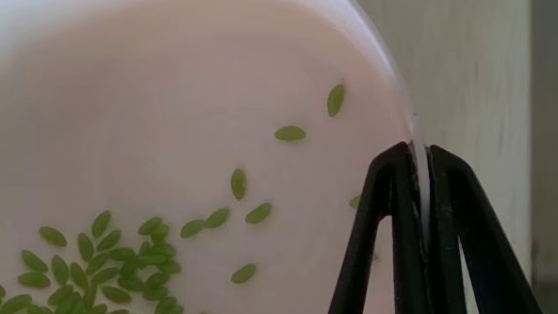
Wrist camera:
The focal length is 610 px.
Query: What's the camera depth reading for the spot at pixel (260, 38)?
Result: around 17 cm
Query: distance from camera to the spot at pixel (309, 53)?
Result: around 16 cm
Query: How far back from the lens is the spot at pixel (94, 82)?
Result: around 18 cm
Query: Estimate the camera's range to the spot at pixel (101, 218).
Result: around 18 cm
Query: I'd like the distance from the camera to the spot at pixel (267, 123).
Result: around 17 cm
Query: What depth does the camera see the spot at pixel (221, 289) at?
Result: around 18 cm
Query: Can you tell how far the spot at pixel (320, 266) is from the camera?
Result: around 17 cm
